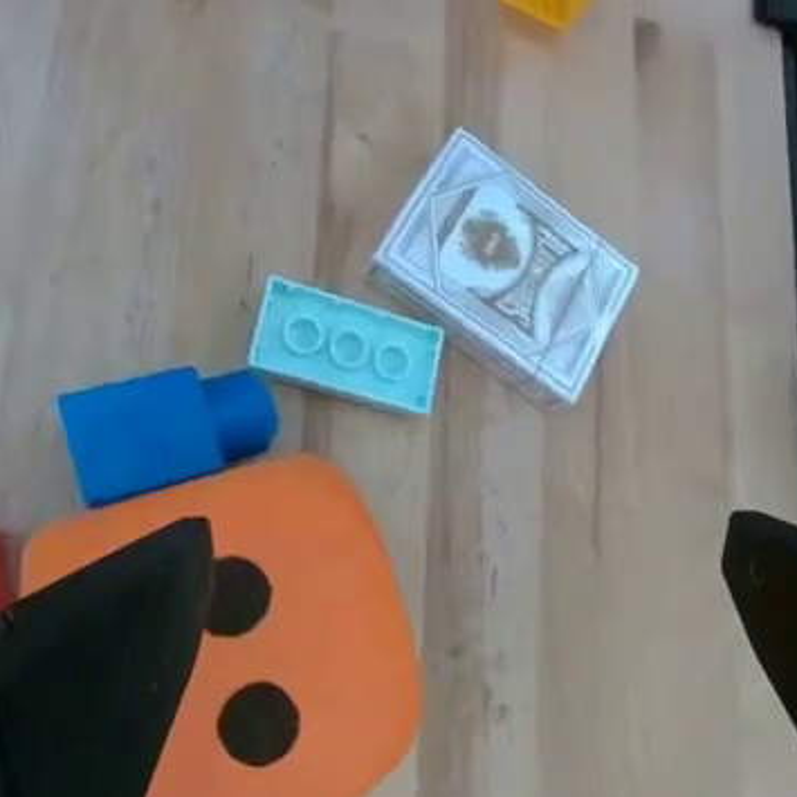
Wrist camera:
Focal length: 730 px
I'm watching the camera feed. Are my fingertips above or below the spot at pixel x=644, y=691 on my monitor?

In the photo, the fingertips are above the spot at pixel x=644, y=691.

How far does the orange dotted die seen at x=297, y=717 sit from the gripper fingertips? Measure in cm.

Distance is 7.1 centimeters.

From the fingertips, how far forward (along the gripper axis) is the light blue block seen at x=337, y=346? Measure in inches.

5.7 inches or so.

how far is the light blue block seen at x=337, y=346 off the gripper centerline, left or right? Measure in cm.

Roughly 3.1 centimeters left.

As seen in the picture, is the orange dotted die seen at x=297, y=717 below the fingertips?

Yes.

